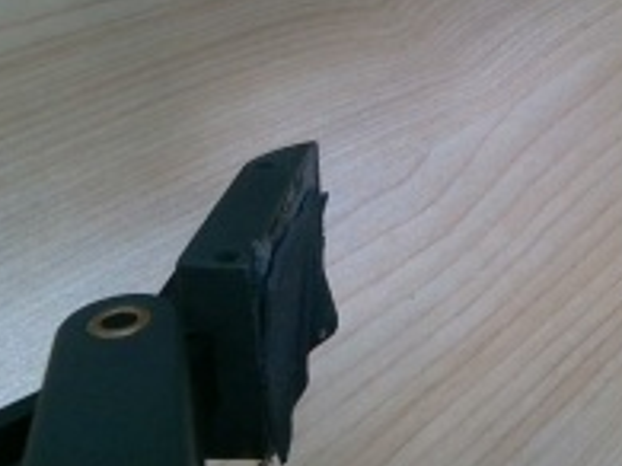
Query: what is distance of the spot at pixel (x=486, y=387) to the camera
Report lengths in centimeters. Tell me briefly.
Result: Looks like 17.4 centimeters.
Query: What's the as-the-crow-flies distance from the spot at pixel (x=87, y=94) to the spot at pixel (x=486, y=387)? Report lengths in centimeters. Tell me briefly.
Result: It comes to 12.5 centimeters.
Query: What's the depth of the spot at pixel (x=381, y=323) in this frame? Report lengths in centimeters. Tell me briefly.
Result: It's roughly 17.5 centimeters from the lens.
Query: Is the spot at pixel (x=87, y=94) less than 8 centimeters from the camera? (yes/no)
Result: no
